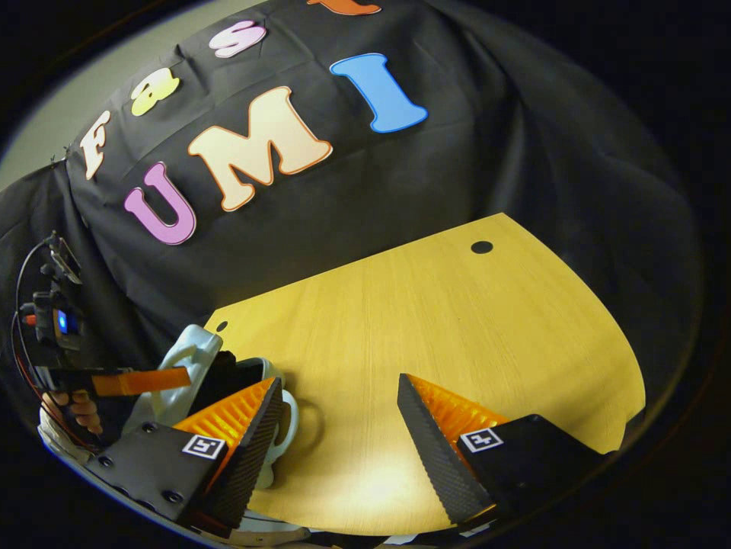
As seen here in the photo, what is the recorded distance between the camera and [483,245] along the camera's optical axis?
1.815 ft

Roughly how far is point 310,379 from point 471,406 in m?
0.387

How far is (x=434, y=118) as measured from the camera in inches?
20.79

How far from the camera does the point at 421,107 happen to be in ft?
1.678

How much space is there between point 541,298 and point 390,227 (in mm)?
483

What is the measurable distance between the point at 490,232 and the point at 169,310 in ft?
4.145

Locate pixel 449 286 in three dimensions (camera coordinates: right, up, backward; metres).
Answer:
(0.176, -0.027, -0.491)

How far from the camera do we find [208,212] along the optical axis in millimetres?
636

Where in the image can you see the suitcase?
[223, 389]

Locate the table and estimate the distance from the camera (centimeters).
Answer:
(428,319), 44.3 centimeters

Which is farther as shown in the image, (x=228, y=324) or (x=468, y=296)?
(x=228, y=324)

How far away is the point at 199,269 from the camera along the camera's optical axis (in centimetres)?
74.5

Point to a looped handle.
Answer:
(289, 423)

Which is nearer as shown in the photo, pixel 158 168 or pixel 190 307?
pixel 158 168

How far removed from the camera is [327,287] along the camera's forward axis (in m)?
0.699

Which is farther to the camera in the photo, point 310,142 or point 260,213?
point 260,213

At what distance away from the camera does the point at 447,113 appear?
0.514 m

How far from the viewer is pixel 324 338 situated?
20.18 inches

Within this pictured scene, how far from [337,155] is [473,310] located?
21.29 inches

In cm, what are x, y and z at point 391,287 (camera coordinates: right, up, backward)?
(6.1, -3.3, -57.9)
